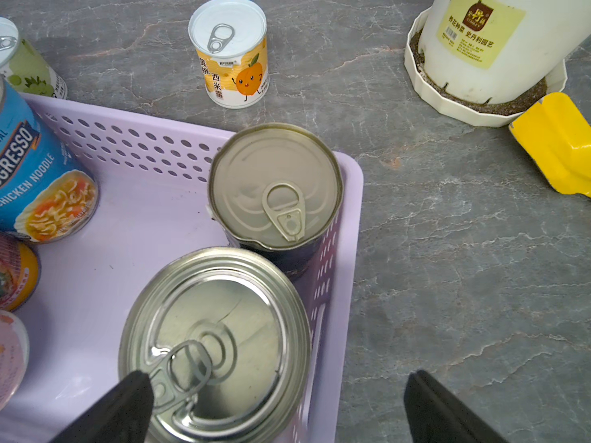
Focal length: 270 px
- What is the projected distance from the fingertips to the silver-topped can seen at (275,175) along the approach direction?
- about 8.7 centimeters
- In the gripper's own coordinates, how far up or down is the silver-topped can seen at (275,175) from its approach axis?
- 4.8 centimeters up
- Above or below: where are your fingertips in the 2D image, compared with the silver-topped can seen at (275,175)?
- below
